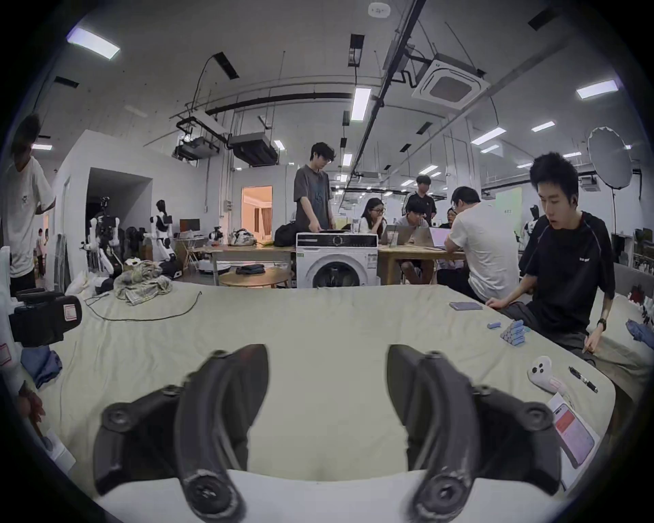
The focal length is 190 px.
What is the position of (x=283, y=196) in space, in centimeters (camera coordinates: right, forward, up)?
(-142.3, 598.9, 212.9)

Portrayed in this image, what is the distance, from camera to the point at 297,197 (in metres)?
1.782

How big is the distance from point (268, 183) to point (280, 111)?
260.0 centimetres

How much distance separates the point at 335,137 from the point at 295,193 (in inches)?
262.12

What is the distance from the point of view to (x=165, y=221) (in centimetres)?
276.4

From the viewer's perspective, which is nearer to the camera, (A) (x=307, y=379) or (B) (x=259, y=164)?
(A) (x=307, y=379)

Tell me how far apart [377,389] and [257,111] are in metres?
7.448

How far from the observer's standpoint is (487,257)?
3.030 feet

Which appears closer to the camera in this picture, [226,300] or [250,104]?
[226,300]

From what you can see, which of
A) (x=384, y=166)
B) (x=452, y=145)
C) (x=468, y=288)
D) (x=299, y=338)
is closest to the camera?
(x=299, y=338)

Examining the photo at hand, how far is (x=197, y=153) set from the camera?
4460 mm

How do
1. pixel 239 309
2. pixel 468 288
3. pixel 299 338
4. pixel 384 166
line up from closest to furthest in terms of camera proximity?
pixel 299 338 < pixel 239 309 < pixel 468 288 < pixel 384 166

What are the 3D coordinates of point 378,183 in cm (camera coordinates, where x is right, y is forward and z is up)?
(227.9, 790.2, 344.6)

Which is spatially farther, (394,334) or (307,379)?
(394,334)

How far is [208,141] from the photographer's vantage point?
420.3cm

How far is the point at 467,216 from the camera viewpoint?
103.5 cm

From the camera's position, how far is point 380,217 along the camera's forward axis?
6.511ft

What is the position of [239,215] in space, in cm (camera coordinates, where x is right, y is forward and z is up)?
(-297.8, 607.2, 157.8)

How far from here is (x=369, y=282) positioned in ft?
4.609

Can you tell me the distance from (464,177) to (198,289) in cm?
723.3

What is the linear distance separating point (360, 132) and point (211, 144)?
5.516 meters

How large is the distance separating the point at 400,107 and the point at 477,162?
3.223m

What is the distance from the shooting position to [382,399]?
285 millimetres
